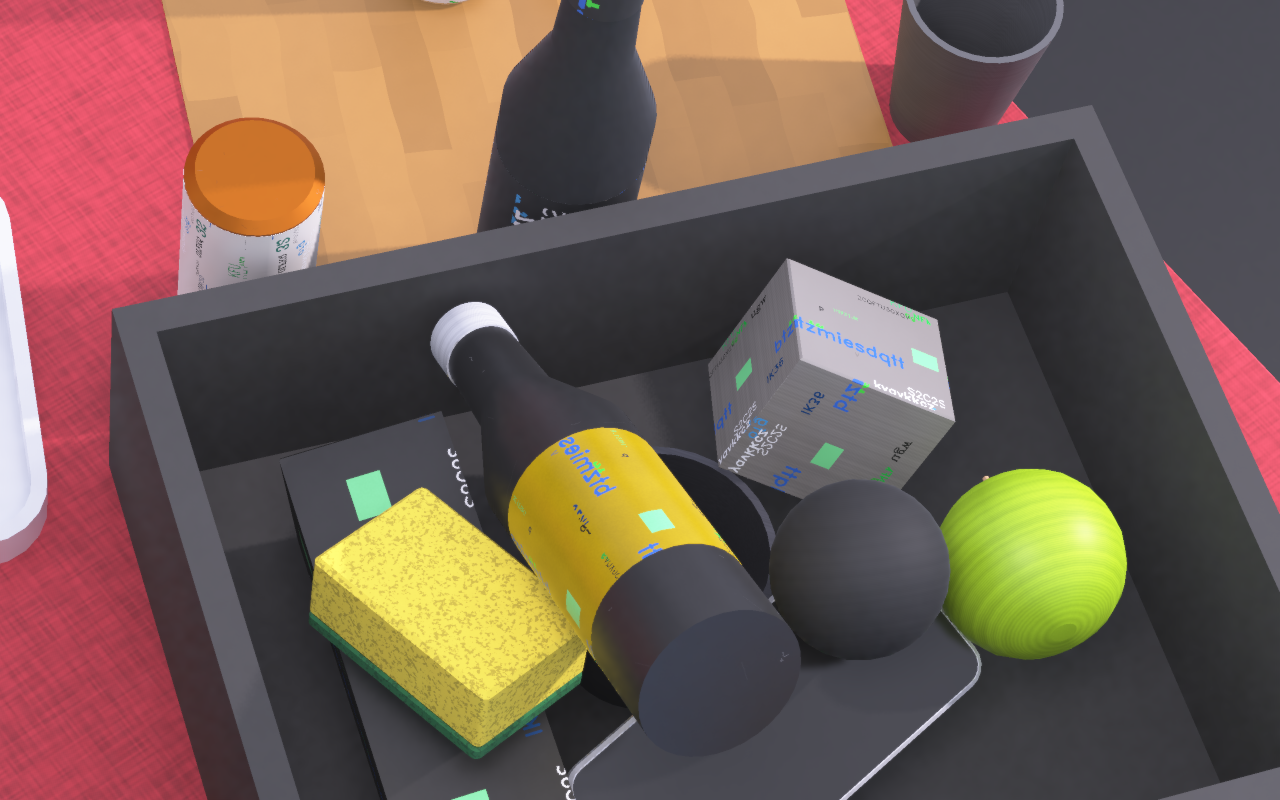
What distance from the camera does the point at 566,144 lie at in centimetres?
134.4

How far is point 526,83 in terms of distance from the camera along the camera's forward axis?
4.414 feet

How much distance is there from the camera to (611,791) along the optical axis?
131.8 cm

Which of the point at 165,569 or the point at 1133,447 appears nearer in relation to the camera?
the point at 165,569

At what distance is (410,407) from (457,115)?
0.512 ft

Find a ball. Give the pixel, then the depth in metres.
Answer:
(859, 569), 1.282 metres

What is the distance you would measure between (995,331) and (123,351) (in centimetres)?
39.2

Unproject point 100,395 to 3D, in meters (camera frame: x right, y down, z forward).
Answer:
(-0.217, -0.002, 1.435)

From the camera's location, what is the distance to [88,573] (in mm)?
1395

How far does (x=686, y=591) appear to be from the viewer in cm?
118.7

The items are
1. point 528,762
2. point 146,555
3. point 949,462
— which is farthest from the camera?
point 949,462

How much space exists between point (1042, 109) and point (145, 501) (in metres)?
1.42

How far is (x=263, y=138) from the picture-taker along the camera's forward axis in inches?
52.94

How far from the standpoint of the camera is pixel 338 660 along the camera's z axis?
1.36m

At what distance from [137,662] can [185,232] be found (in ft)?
0.55

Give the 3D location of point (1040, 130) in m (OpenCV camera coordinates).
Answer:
(0.159, -0.107, 1.416)

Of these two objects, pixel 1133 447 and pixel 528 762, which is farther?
pixel 1133 447

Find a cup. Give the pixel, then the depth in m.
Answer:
[957,78], 1.489 m

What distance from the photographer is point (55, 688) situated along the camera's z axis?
4.492 feet
